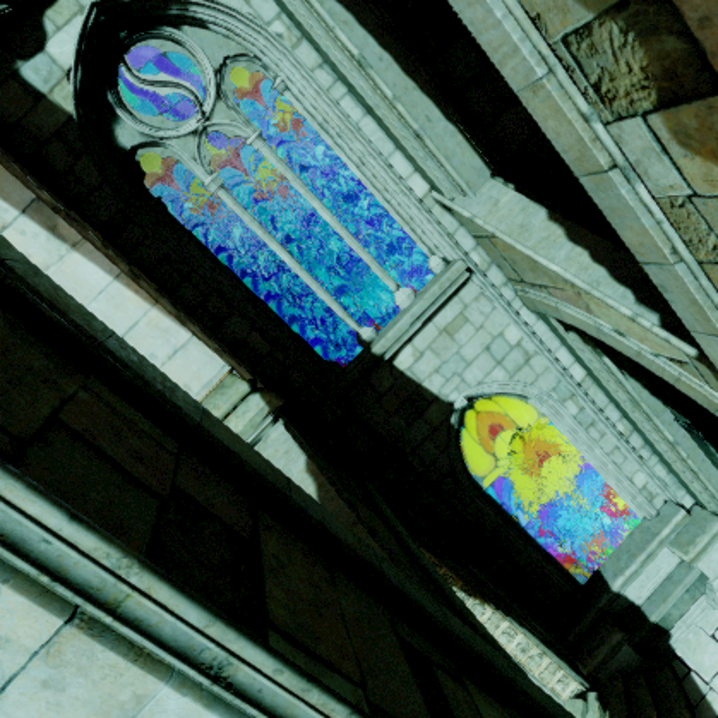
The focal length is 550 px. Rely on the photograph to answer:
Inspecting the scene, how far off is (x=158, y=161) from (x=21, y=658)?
22.5ft

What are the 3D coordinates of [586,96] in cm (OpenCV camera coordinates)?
(156, -179, 359)

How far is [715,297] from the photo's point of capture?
13.8 feet

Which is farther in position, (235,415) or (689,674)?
(689,674)

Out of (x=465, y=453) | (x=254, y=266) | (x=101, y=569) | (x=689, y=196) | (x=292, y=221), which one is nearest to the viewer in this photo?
(x=101, y=569)

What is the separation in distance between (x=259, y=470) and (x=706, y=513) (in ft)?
30.0

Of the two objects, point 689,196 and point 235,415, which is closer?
point 689,196

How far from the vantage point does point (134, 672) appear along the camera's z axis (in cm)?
200

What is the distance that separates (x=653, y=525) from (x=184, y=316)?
8707 mm

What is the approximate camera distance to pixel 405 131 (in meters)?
6.93

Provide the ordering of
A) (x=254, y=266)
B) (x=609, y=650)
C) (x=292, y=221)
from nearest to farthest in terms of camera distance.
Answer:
(x=254, y=266), (x=609, y=650), (x=292, y=221)

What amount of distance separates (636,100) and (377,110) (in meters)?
4.16

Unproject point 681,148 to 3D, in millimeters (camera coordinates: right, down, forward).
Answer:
(2028, -1331, 3313)

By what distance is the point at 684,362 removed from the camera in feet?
18.8

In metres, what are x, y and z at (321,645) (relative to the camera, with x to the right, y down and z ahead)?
(-0.18, 1.44, 2.88)

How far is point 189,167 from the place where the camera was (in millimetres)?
7113

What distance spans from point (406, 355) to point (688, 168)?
5058 millimetres

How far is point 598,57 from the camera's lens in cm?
323

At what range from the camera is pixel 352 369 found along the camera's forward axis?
25.6ft

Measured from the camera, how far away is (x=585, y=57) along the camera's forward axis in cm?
332

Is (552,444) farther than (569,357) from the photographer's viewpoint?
Yes

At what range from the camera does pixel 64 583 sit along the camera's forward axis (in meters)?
1.98

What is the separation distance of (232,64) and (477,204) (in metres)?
3.66
